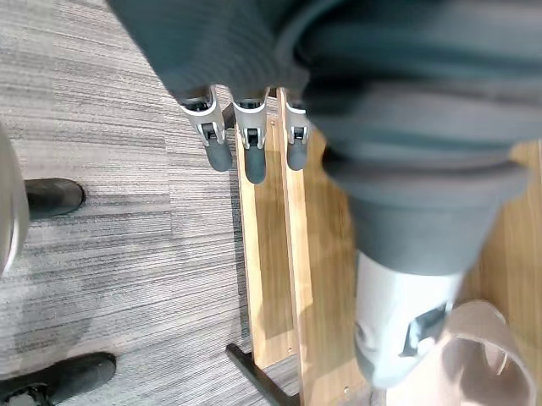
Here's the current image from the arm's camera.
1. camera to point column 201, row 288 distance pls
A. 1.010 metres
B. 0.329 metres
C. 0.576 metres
C.
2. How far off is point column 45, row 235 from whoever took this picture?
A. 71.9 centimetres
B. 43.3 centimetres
B.
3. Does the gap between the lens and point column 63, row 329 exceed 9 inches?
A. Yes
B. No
A.
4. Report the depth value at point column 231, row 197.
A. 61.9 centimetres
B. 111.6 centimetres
A.
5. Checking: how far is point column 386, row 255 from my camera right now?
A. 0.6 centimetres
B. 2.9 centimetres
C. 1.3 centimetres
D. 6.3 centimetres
D.
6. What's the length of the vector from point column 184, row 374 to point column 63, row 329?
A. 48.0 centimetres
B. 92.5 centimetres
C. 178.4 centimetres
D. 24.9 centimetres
D.
